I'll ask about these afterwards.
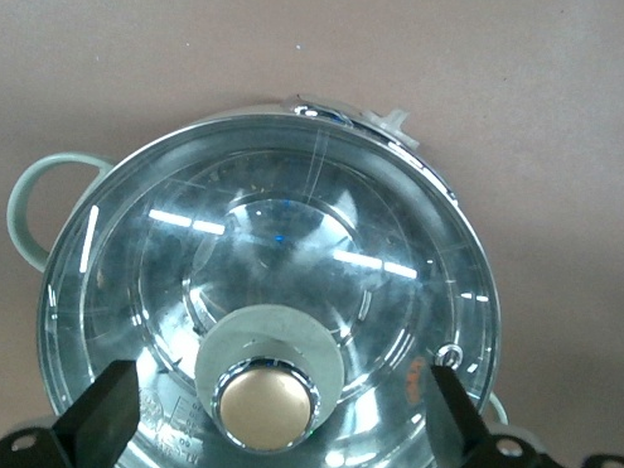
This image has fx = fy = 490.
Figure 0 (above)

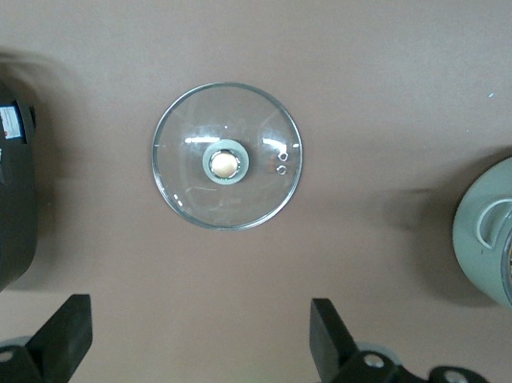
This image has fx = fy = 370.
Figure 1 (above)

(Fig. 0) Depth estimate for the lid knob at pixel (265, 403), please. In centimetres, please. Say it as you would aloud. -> Twenty centimetres.
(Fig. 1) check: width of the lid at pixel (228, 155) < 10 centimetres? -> No.
